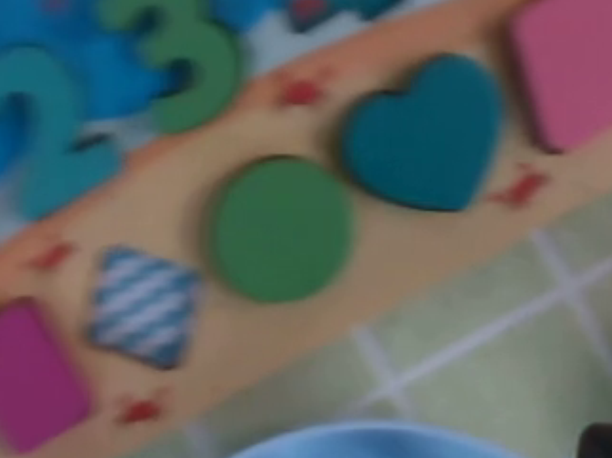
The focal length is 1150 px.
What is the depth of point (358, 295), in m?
0.276
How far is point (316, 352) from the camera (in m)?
0.279
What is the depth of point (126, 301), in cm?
28.1
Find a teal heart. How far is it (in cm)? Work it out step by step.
Location: (419, 145)
Edges: (398, 204), (447, 56)
Span in pixels = √((447 - 398)² + (204 - 56)²) = 156 px
True span ≈ 3.5 cm
Depth = focal length · true span / span in pixels = 1150 · 3.5 / 156 = 25.8 cm
